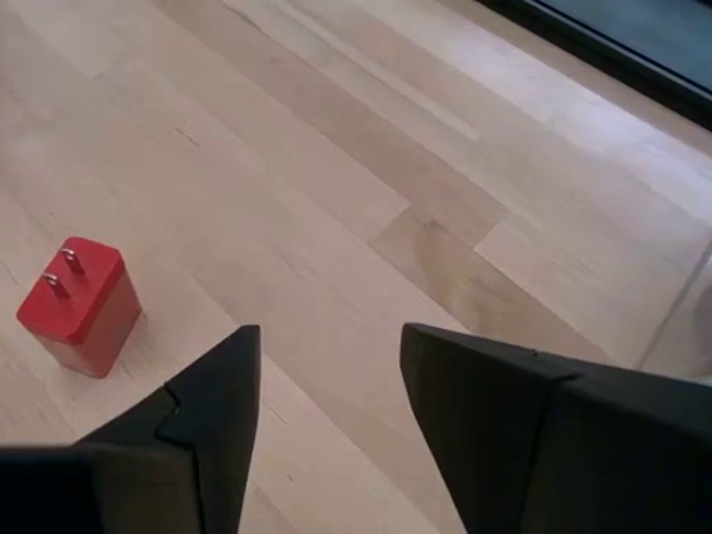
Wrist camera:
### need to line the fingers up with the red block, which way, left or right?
left

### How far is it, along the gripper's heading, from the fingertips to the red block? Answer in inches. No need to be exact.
4 inches

